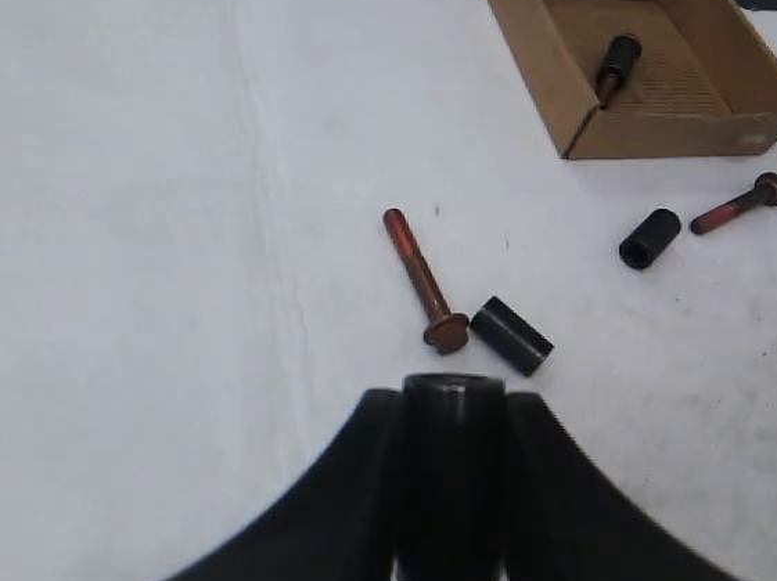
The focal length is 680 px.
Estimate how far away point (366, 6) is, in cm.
40.5
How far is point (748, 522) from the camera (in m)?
0.281
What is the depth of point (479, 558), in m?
0.105
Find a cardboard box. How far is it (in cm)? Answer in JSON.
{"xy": [709, 91], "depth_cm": 45.6}
